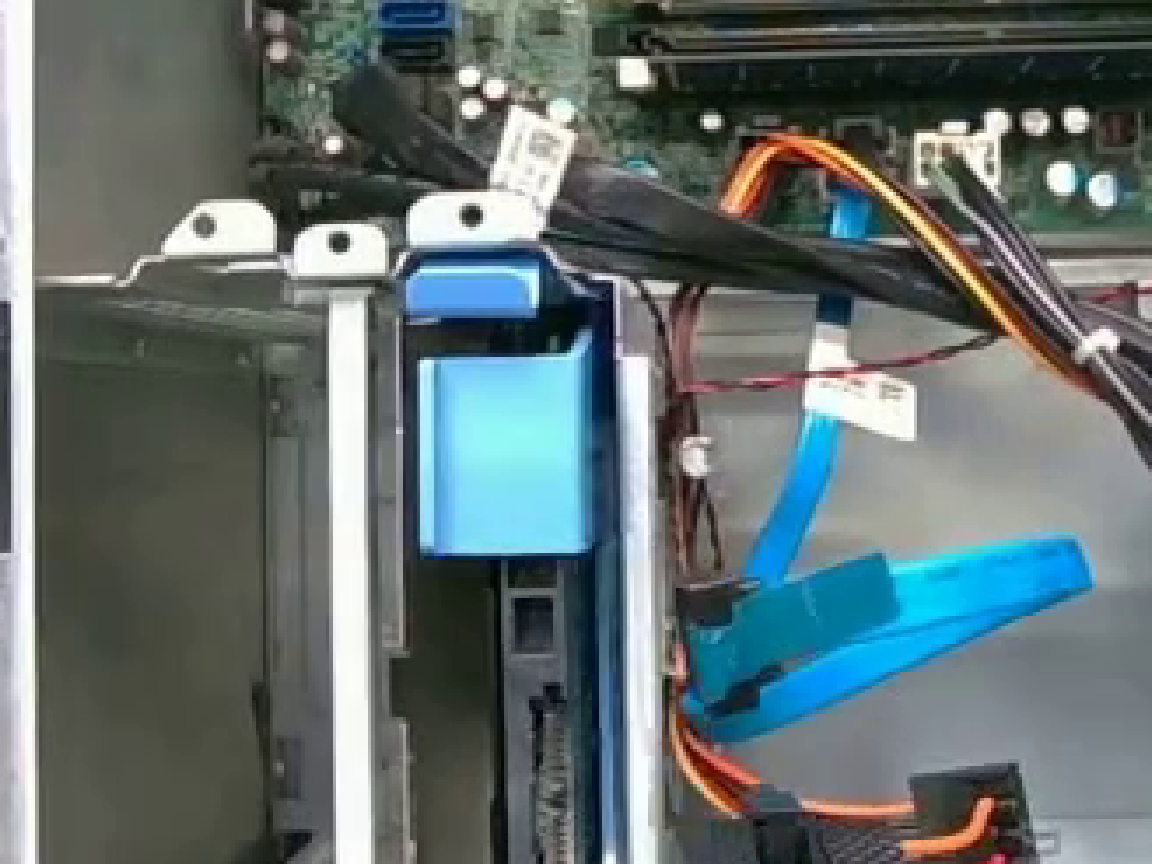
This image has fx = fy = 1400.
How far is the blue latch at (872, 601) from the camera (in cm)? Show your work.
True span ~ 1.9 cm
Edge pixels: (854, 560), (902, 668)
Apparent span = sqrt((902 - 854)**2 + (668 - 560)**2) = 118 px
Depth = focal length * true span / apparent span = 1400 * 1.9 / 118 = 22.5 cm
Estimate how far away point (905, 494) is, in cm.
33.9
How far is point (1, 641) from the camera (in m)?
0.174
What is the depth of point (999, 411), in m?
0.339
